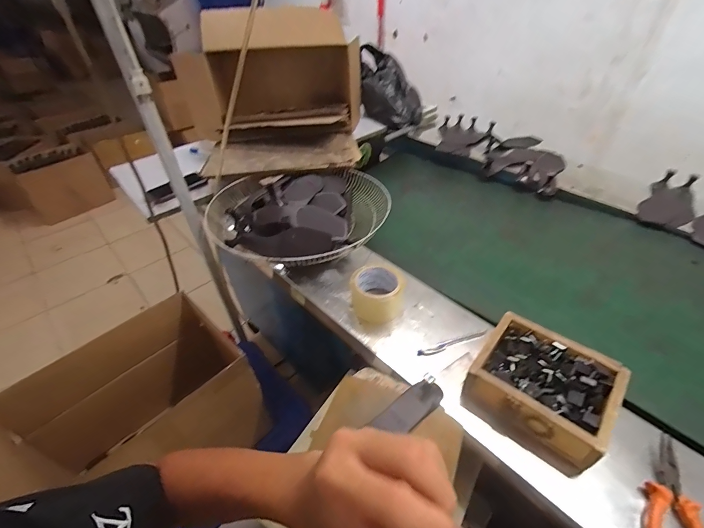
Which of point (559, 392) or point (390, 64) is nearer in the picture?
point (559, 392)

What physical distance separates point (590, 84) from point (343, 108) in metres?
1.246

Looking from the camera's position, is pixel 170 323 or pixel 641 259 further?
pixel 170 323

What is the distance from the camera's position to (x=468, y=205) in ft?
3.208

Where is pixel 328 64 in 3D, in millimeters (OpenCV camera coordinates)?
(-77, -660, 1133)

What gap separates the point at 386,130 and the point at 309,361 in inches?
40.06

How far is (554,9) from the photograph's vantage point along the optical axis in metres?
1.586

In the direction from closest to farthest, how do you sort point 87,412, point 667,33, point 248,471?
point 248,471
point 87,412
point 667,33

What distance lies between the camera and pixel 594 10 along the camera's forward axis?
1.491m

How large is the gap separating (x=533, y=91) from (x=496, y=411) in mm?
1842

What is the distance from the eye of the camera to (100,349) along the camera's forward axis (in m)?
0.824

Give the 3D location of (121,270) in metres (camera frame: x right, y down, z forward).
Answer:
(-1.393, 0.037, 2.069)

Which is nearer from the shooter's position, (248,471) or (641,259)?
(248,471)

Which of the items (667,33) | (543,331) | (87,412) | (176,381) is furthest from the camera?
(667,33)

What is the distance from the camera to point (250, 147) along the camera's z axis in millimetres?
1023

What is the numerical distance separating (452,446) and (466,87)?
2.023m

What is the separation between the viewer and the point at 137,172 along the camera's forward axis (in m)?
1.210

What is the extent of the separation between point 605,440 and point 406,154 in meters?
1.072

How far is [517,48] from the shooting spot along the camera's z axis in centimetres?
175.1

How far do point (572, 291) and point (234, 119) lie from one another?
105.3 centimetres

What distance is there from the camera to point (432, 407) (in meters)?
0.485

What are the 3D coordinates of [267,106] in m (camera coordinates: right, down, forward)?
(-0.300, -0.555, 1.209)

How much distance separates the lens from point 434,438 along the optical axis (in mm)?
456
